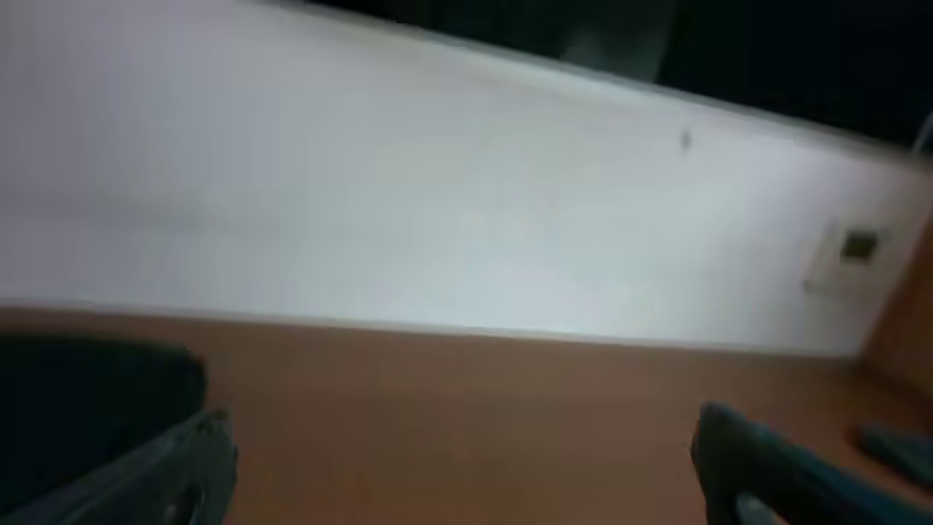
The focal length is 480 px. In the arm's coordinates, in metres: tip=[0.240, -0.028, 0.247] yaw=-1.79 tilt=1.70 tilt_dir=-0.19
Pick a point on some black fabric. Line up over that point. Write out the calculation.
Black fabric: at (95, 393)
Going straight down, the gripper lands: below the image
Error right in the image ≈ -0.249 m
Error up in the image ≈ 0.228 m
Image right, in the arm's axes = (cos(yaw), sin(yaw)) = (cos(-1.79), sin(-1.79)) = (-0.217, -0.976)
Image up, in the arm's axes = (-sin(yaw), cos(yaw)) = (0.976, -0.217)
Move = error right × image right + error up × image up = -0.249 × (-0.217, -0.976) + 0.228 × (0.976, -0.217) = (0.277, 0.194) m
Goal = tip + move = (0.240, -0.028) + (0.277, 0.194) = (0.517, 0.166) m
Length of the move = √(0.277² + 0.194²) = 0.338 m
Lined up before moving (within 0.02 m)? 0.338 ≥ 0.02, so no
